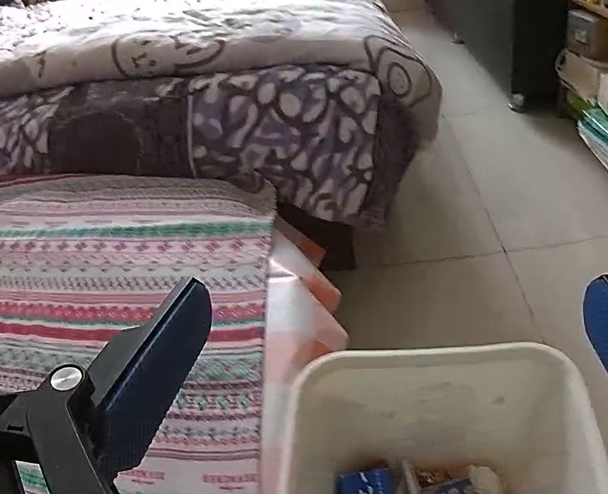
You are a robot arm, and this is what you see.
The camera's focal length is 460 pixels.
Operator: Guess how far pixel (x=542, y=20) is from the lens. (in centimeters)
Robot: 97.6 centimeters, roughly.
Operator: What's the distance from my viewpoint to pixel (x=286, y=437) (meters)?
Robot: 0.318 meters from the camera.
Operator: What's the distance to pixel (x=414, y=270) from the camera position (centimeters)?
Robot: 79.9 centimeters or so.
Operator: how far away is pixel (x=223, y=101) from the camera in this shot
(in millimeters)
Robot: 628 millimeters from the camera.
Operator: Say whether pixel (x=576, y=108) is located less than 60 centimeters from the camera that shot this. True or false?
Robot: False
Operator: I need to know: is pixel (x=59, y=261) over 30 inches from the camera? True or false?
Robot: False
